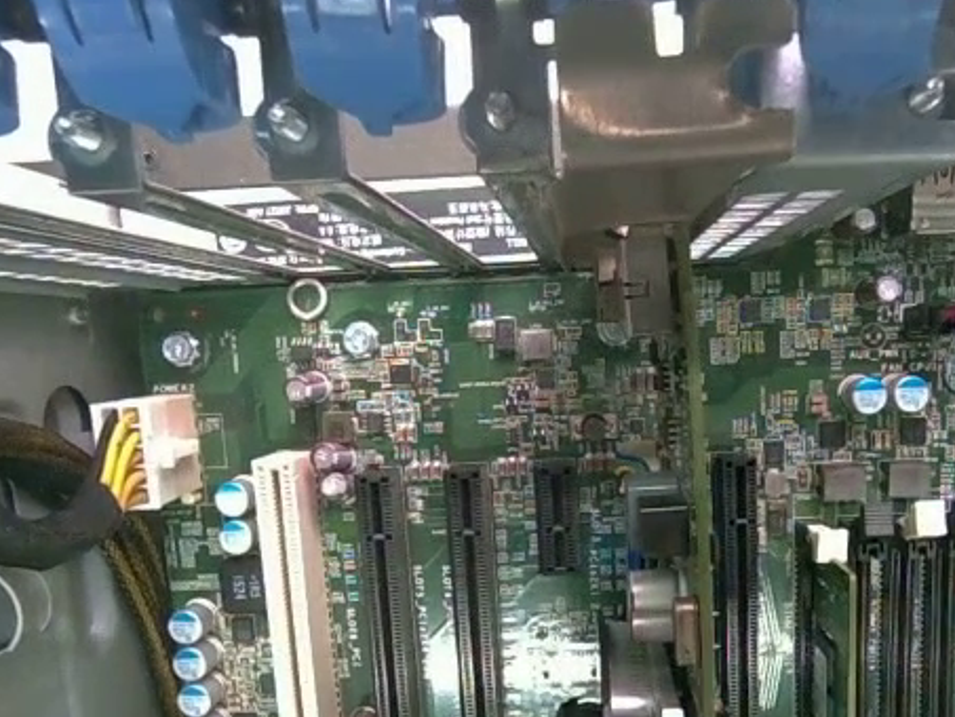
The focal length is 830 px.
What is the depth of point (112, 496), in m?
0.158
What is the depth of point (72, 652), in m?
0.174
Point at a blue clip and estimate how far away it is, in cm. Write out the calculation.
Pixel: (355, 36)
Opposite edges: (290, 51), (431, 24)
Size in pixels = √((431 − 290)² + (51 − 24)²) = 144 px
Physical size ≈ 1.2 cm
Distance = focal length × physical size ÷ size in pixels = 830 × 1.2 ÷ 144 = 6.9 cm
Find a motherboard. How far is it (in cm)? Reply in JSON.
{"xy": [488, 395], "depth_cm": 19.1}
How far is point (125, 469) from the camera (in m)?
0.165
